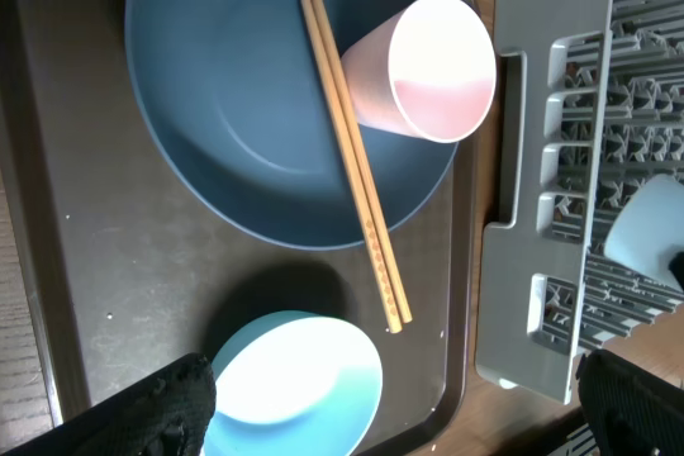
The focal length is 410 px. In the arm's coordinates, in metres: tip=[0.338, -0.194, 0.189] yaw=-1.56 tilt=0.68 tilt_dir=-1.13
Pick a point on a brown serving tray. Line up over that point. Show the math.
Brown serving tray: pixel (150, 279)
Going straight down, the gripper lands at: (202, 232)
Gap right in the picture ≈ -0.030 m
Gap up in the picture ≈ -0.025 m
Picture right, in the arm's axes = (cos(yaw), sin(yaw)) = (cos(-1.56), sin(-1.56)) = (0.011, -1.000)
Picture up, in the arm's axes = (-sin(yaw), cos(yaw)) = (1.000, 0.011)
Move = gap right × picture right + gap up × picture up = -0.030 × (0.011, -1.000) + (-0.025) × (1.000, 0.011) = (-0.025, 0.030) m
Target = tip + move = (0.338, -0.194) + (-0.025, 0.030) = (0.313, -0.164) m
Length of the move = √((-0.025)² + 0.030²) = 0.039 m
Lined up before moving (within 0.02 m)? 0.039 ≥ 0.02, so no
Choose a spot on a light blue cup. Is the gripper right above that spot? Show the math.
Light blue cup: pixel (295, 365)
Going straight down, the gripper lands at: (202, 232)
Gap right in the picture ≈ 0.054 m
Gap up in the picture ≈ -0.104 m
Picture right, in the arm's axes = (cos(yaw), sin(yaw)) = (cos(-1.56), sin(-1.56)) = (0.011, -1.000)
Picture up, in the arm's axes = (-sin(yaw), cos(yaw)) = (1.000, 0.011)
Move = gap right × picture right + gap up × picture up = 0.054 × (0.011, -1.000) + (-0.104) × (1.000, 0.011) = (-0.103, -0.055) m
Target = tip + move = (0.338, -0.194) + (-0.103, -0.055) = (0.235, -0.249) m
Length of the move = √((-0.103)² + (-0.055)²) = 0.117 m
Lined up (within 0.02 m)? 0.117 ≥ 0.02, so no
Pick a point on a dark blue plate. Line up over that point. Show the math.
Dark blue plate: pixel (226, 80)
Going straight down, the gripper lands at: (202, 232)
Gap right in the picture ≈ 0.018 m
Gap up in the picture ≈ 0.090 m
Picture right, in the arm's axes = (cos(yaw), sin(yaw)) = (cos(-1.56), sin(-1.56)) = (0.011, -1.000)
Picture up, in the arm's axes = (-sin(yaw), cos(yaw)) = (1.000, 0.011)
Move = gap right × picture right + gap up × picture up = 0.018 × (0.011, -1.000) + 0.090 × (1.000, 0.011) = (0.090, -0.017) m
Target = tip + move = (0.338, -0.194) + (0.090, -0.017) = (0.428, -0.211) m
Length of the move = √(0.090² + (-0.017)²) = 0.092 m
Lined up before moving (within 0.02 m)? 0.092 ≥ 0.02, so no
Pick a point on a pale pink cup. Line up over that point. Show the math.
Pale pink cup: pixel (419, 67)
Going straight down, the gripper lands at: (202, 232)
Gap right in the picture ≈ 0.122 m
Gap up in the picture ≈ 0.101 m
Picture right, in the arm's axes = (cos(yaw), sin(yaw)) = (cos(-1.56), sin(-1.56)) = (0.011, -1.000)
Picture up, in the arm's axes = (-sin(yaw), cos(yaw)) = (1.000, 0.011)
Move = gap right × picture right + gap up × picture up = 0.122 × (0.011, -1.000) + 0.101 × (1.000, 0.011) = (0.102, -0.121) m
Target = tip + move = (0.338, -0.194) + (0.102, -0.121) = (0.440, -0.315) m
Length of the move = √(0.102² + (-0.121)²) = 0.158 m
Lined up before moving (within 0.02 m)? 0.158 ≥ 0.02, so no
